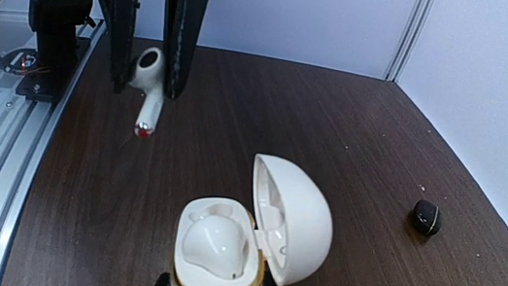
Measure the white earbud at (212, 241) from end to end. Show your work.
Physical span ≈ 1.5 cm
Endpoints: (187, 229), (246, 258)
Apparent span = √((246 − 187)² + (258 − 229)²) = 66 px
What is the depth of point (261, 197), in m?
0.10
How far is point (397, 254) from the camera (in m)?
0.32
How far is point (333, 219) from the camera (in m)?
0.35
